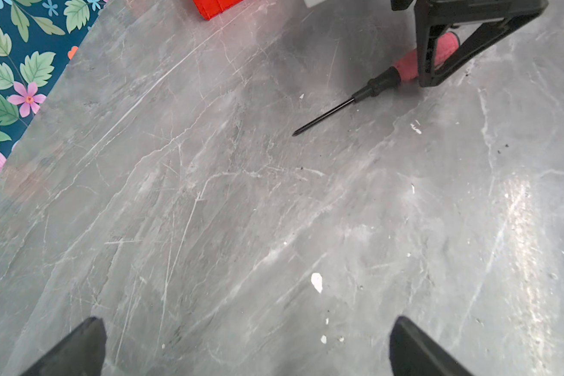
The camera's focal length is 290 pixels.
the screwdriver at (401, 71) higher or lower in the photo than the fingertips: higher
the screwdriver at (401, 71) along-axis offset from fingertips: 21.0 cm
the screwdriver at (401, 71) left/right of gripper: right
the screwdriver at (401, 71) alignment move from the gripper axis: right: 13.4 cm; up: 4.0 cm
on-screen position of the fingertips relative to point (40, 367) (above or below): above
